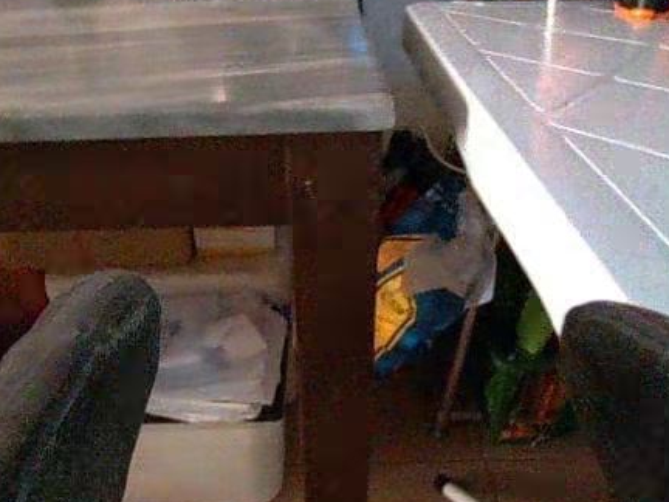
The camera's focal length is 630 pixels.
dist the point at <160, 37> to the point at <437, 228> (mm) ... 411
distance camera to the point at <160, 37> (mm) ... 491
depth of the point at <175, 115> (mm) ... 351
